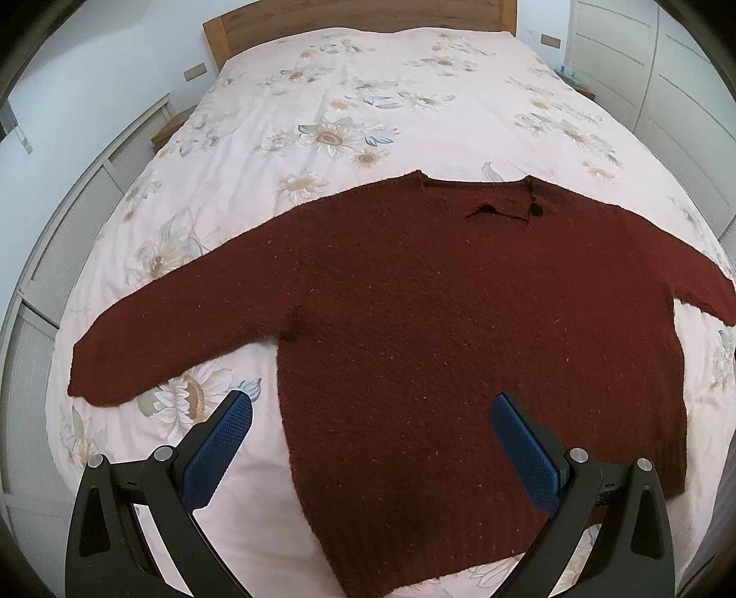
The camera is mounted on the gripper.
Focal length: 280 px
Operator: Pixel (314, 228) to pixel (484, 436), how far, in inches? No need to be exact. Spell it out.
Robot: eleven inches
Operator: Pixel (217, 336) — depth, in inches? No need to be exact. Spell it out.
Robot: eleven inches
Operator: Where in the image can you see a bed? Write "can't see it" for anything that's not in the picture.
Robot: (368, 92)
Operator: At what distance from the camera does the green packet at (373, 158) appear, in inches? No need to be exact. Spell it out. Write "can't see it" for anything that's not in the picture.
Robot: can't see it
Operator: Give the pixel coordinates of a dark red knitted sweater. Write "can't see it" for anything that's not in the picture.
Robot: (460, 322)
